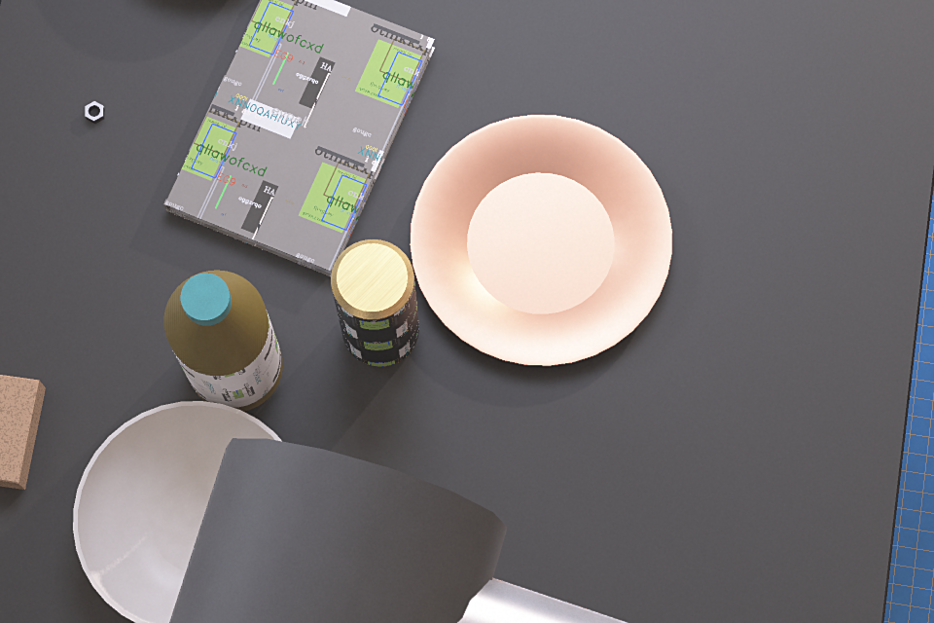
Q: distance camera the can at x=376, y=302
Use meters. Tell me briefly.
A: Roughly 1.41m from the viewpoint.
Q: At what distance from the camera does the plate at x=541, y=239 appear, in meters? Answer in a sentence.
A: The camera is 1.56m from the plate at x=541, y=239.
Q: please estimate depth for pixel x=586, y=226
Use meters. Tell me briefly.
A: Approximately 1.56m.
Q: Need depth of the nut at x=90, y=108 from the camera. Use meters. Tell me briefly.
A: Depth: 1.59m.
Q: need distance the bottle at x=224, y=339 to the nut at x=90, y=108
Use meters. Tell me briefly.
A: Around 0.28m.
